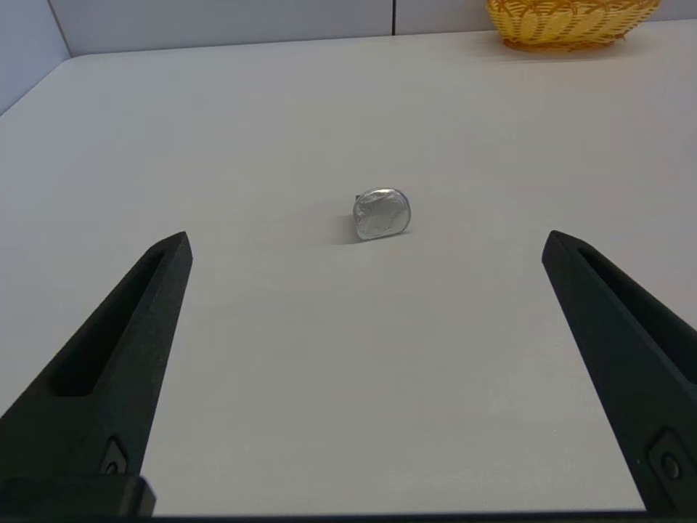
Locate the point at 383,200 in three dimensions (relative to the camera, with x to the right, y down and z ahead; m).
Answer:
(0.020, -0.036, 0.278)

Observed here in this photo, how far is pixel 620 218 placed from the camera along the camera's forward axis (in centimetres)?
29.4

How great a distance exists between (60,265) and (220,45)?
41.5 cm

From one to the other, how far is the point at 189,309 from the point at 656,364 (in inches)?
8.62

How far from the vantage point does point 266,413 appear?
0.657ft

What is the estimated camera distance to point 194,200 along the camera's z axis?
1.085 ft

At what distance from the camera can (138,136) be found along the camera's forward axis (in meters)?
0.41

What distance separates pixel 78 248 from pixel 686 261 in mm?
362

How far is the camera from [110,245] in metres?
0.29

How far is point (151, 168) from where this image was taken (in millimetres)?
369

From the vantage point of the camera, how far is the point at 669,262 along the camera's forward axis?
26.2 centimetres

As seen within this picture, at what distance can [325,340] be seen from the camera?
230mm

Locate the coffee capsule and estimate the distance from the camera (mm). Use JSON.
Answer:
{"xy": [381, 214], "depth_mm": 283}

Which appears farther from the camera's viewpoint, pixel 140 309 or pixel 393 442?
pixel 393 442

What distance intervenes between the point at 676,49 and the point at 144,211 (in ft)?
1.88

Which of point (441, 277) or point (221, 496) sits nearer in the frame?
point (221, 496)

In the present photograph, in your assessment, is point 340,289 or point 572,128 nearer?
point 340,289

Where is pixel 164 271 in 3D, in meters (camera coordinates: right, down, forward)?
(-0.041, 0.002, 0.103)
